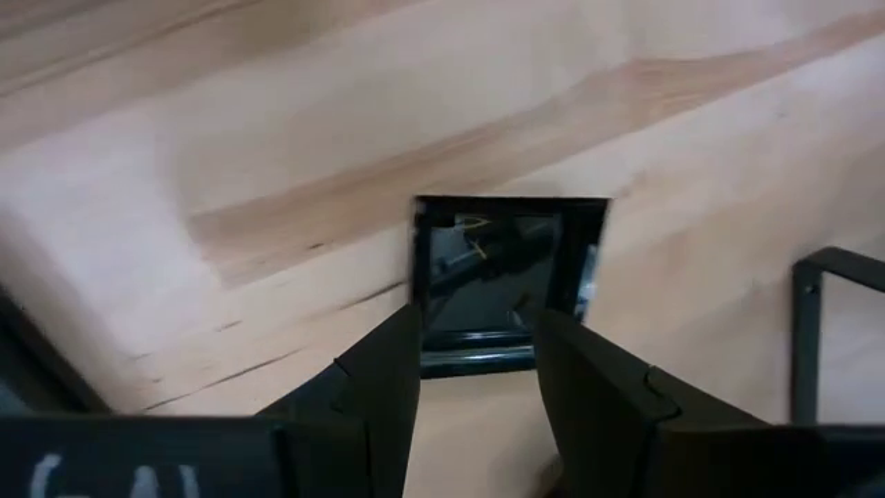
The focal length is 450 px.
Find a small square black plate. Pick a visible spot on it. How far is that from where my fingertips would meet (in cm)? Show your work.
Where the fingertips would meet: pixel (487, 330), depth ≈ 11.0 cm
Small square black plate: pixel (491, 270), depth ≈ 15.5 cm
Forward = object depth − fingertip depth = 15.5 − 11.0 = 4.5 cm
Right of the fingertips ≈ 0.6 cm
Down from the fingertips ≈ -1.3 cm
Straight-line distance = √(forward² + right² + down²) = √(4.5² + 0.6² + (-1.3)²) = 4.7 cm
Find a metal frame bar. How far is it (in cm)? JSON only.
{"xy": [806, 340], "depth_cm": 21.3}
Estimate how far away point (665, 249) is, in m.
0.177
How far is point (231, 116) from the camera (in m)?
0.124
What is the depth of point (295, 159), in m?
0.132
